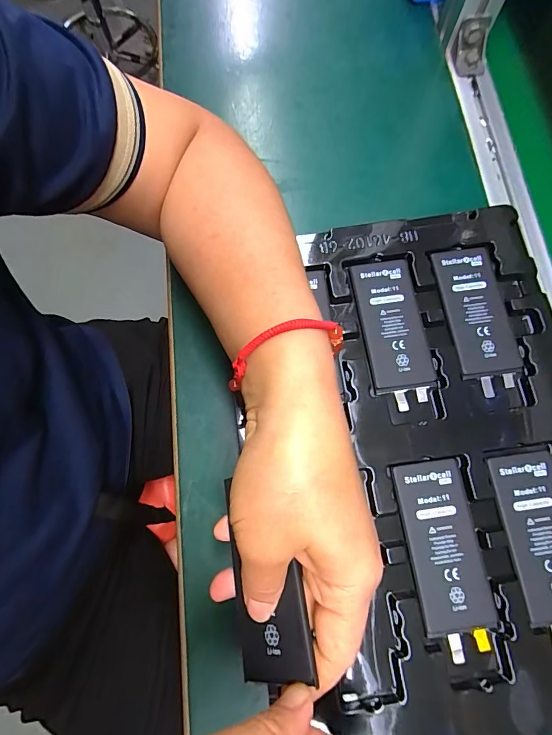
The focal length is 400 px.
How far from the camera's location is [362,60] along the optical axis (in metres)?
0.413

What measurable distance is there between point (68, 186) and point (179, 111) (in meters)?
0.094

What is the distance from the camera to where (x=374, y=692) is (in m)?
0.225

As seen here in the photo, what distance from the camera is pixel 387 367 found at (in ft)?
0.901

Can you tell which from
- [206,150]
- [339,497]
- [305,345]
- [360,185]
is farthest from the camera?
[360,185]

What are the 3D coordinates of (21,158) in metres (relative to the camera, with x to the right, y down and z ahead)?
(-0.123, -0.101, 0.191)

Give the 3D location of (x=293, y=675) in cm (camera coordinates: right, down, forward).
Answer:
(0.8, 14.1, 18.1)

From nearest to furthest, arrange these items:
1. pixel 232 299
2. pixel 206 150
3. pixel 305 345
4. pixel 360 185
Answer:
pixel 305 345 < pixel 232 299 < pixel 206 150 < pixel 360 185

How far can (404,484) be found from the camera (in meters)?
0.253

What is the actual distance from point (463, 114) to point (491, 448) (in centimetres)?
35.2

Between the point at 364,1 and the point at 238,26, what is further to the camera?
the point at 238,26

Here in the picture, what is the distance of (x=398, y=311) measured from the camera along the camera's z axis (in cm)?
28.5

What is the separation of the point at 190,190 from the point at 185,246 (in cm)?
3.3

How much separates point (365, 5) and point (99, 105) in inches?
14.54

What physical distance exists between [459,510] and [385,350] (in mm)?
113

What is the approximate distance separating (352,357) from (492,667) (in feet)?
0.651

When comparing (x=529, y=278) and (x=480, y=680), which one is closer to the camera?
(x=480, y=680)

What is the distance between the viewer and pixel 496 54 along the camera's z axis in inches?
19.00

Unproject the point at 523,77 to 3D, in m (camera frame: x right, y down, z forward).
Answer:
(0.330, -0.386, 0.527)

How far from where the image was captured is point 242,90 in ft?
1.371

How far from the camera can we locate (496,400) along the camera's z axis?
270mm

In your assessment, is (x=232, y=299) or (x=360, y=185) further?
(x=360, y=185)

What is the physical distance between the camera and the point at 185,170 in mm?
243
